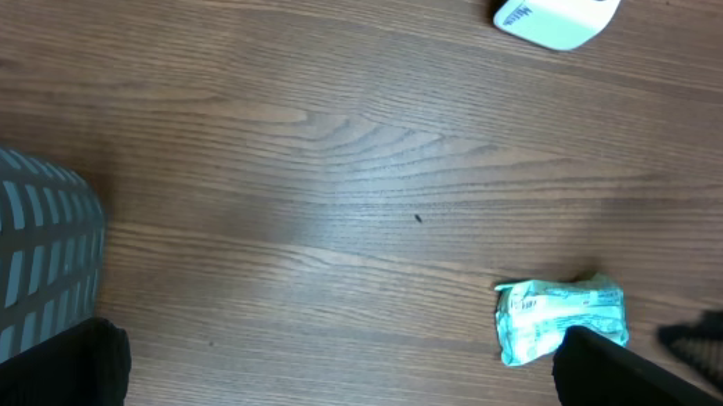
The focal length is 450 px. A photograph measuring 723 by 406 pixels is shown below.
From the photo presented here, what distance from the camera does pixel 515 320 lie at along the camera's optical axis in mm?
434

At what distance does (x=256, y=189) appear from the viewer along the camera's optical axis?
400 millimetres

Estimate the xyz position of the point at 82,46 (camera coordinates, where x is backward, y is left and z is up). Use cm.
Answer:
(-37.0, 24.2, 13.5)

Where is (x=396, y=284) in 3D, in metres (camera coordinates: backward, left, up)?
(-0.427, -0.032, -0.076)

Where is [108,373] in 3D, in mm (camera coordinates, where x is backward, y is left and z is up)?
(-93, 54, -36)

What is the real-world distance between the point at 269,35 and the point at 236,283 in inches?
8.88

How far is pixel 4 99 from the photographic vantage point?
0.359 meters

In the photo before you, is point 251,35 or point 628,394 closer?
point 628,394

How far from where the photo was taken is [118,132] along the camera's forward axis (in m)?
0.377

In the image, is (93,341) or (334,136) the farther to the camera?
(334,136)

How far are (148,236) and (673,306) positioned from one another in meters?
0.523

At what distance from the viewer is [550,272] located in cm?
45.5

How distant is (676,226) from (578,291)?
14.2 centimetres

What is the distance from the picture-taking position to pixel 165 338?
0.390 meters

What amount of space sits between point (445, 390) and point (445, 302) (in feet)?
0.274

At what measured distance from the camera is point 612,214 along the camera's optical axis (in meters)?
0.466

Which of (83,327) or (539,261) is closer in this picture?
(83,327)

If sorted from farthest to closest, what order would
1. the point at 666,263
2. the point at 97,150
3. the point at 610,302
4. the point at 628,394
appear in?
the point at 666,263, the point at 610,302, the point at 97,150, the point at 628,394

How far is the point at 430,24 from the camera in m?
0.426

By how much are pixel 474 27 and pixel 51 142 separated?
398mm

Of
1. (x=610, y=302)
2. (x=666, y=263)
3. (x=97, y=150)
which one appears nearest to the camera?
(x=97, y=150)

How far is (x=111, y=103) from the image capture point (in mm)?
375

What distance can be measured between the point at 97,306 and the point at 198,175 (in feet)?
0.469
